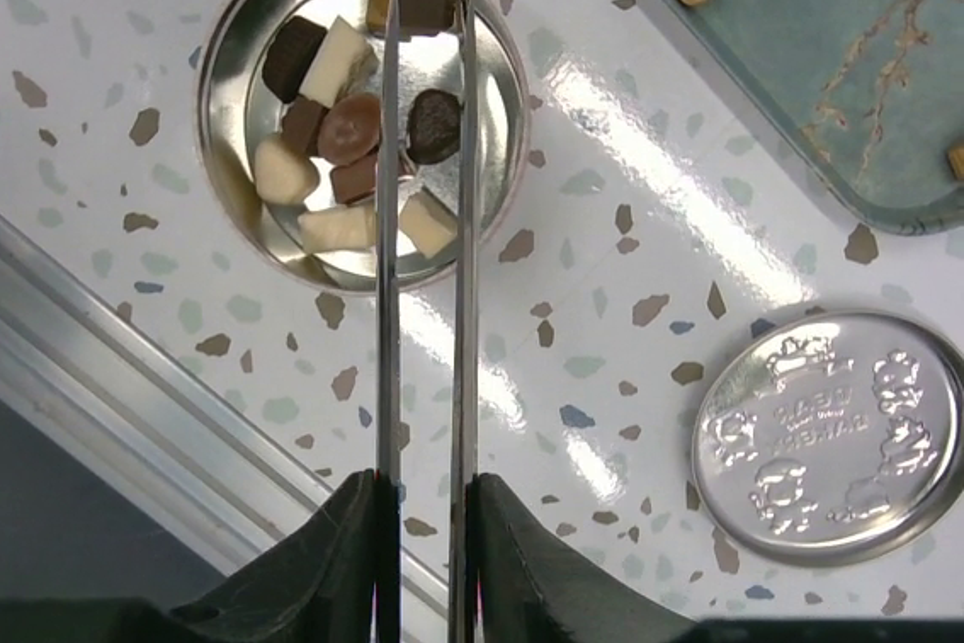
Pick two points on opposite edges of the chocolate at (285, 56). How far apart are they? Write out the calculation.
True span ~ 1.9 cm
Opposite edges: (268, 48), (308, 67)
Span in the image = sqrt((308 - 268)**2 + (67 - 48)**2) = 44 px
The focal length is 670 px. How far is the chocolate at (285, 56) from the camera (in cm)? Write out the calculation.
Depth = focal length * true span / span in the image = 670 * 1.9 / 44 = 28.9 cm
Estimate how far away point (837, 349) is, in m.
0.327
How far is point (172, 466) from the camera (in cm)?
38.6
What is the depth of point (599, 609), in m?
0.076
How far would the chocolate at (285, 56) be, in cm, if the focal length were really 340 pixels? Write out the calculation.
Depth = focal length * true span / span in the image = 340 * 1.9 / 44 = 14.7 cm
